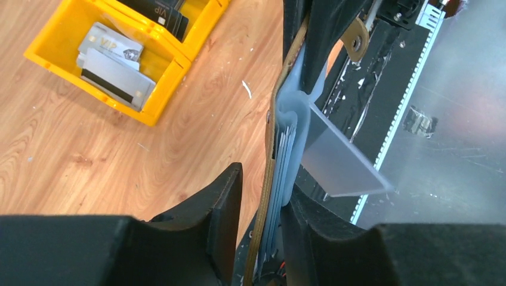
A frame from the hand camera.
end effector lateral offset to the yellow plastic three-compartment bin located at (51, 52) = left: 29.5 centimeters
